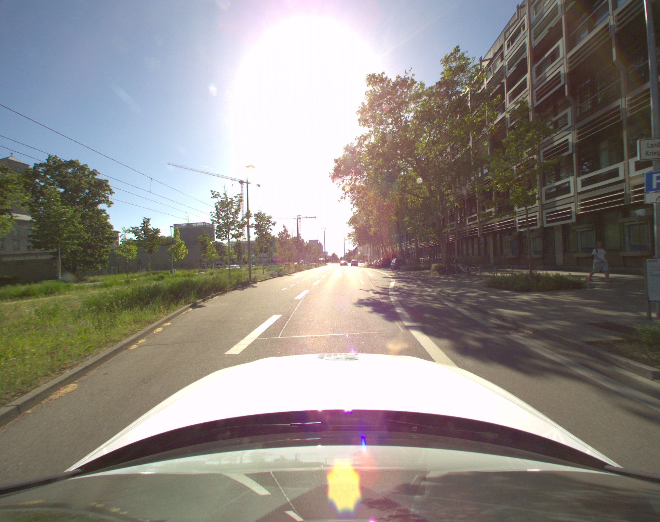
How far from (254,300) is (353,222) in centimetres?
5693

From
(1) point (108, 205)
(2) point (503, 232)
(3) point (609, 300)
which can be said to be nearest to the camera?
(3) point (609, 300)

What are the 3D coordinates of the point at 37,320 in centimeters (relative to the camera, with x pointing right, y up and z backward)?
(-731, -147, -608)

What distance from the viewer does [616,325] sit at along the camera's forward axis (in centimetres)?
477

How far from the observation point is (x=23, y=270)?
3668 cm

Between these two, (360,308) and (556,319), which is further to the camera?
(360,308)

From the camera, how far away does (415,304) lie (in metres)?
8.35

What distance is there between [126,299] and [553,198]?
22641mm

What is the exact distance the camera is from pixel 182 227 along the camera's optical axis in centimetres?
6879

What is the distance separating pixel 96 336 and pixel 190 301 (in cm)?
438

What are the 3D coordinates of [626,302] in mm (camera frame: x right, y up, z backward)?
(7661, -1115, -6491)

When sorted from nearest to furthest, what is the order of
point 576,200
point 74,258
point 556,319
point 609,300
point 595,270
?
point 556,319 < point 609,300 < point 595,270 < point 576,200 < point 74,258

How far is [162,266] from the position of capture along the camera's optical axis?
175 ft

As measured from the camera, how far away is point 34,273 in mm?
36412

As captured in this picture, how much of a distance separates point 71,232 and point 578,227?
3183 centimetres

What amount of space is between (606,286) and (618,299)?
325 cm

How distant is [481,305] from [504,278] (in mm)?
4499

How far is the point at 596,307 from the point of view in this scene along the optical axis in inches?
247

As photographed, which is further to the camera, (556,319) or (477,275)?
(477,275)

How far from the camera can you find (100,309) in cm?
694

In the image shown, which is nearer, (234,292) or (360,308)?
(360,308)

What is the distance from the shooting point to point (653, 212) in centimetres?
1162

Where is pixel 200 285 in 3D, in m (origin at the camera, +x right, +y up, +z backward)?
(-6.19, -1.20, -11.41)
